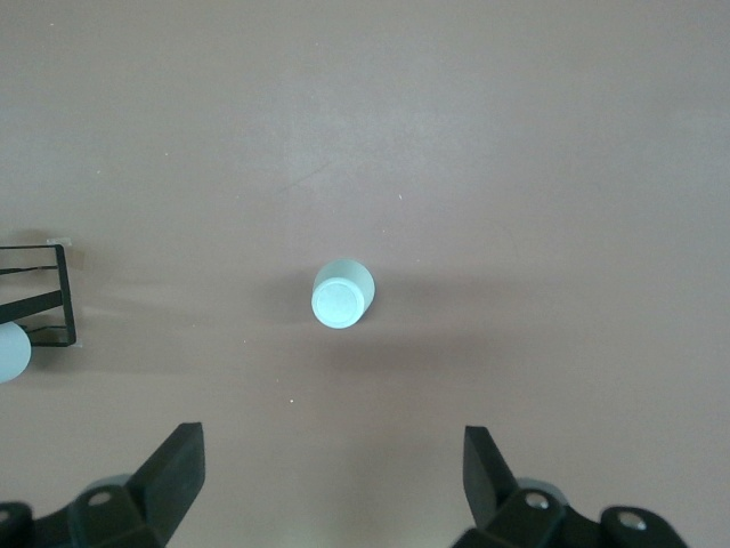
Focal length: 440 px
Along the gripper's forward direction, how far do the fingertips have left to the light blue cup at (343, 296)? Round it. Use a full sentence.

Looking down the gripper's axis, the fingertips are behind the light blue cup at (343, 296) by 31 centimetres.

